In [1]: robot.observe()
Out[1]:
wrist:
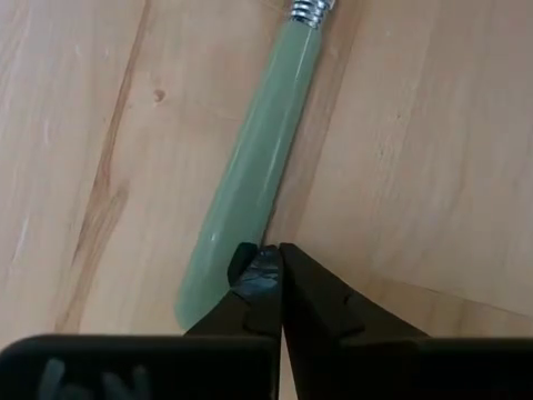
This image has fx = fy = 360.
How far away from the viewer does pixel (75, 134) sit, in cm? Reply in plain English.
Around 11.4 cm.
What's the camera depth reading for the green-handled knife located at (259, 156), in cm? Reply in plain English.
10.1 cm or so.
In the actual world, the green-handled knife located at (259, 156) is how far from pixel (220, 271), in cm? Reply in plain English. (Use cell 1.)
About 3.4 cm, straight-line.
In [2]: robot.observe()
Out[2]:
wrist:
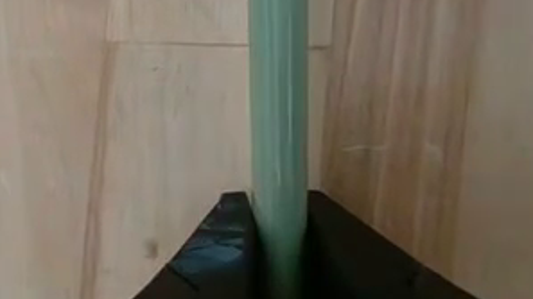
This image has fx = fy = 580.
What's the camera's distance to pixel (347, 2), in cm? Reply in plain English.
Maybe 10.7 cm.
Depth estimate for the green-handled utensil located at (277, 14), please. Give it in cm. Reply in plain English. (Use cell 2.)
That's 8.6 cm.
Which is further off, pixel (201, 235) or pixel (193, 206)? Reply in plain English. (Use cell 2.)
Pixel (193, 206) lies farther out.
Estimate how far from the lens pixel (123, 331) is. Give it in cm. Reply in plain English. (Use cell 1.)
About 10.6 cm from the camera.
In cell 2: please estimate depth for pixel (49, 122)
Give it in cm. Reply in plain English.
I'd say 11.9 cm.
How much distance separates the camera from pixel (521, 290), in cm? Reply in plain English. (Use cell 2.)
About 10.1 cm from the camera.
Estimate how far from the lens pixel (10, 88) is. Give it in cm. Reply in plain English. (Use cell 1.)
It's roughly 12.0 cm from the lens.
